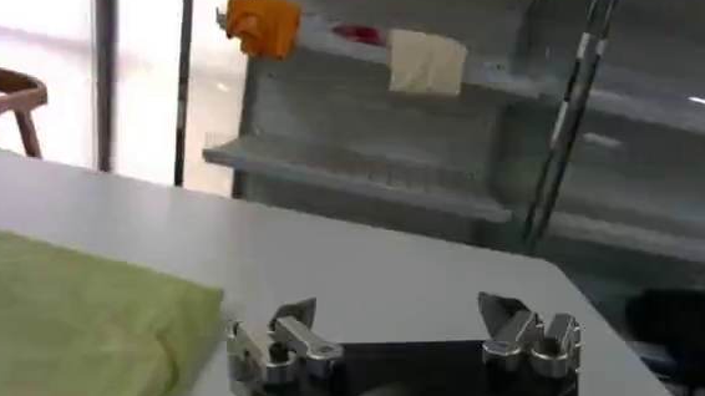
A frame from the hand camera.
the fabric @ (429, 56) width (real) (cm)	19
the fabric @ (429, 56) range from camera (cm)	107
measured depth of the cloth @ (263, 18) (cm)	104
